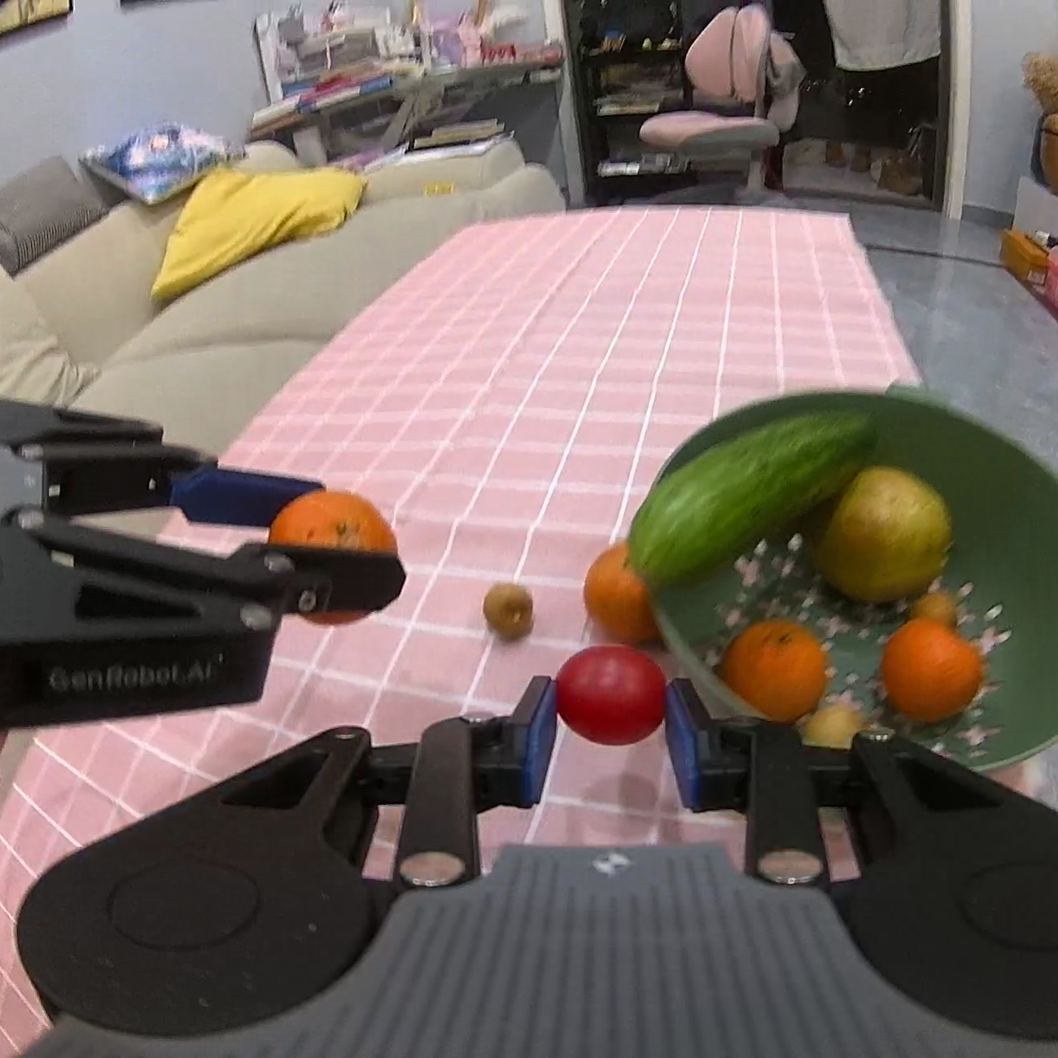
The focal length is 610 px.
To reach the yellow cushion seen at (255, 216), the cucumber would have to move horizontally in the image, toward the left.
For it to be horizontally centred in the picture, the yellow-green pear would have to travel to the left.
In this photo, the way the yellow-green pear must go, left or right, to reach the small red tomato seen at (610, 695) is left.
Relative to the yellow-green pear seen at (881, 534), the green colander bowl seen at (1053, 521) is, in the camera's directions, 8.0 cm to the right, 0.6 cm up and 2.5 cm back.
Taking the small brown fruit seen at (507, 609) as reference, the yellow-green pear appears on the right side in the photo.
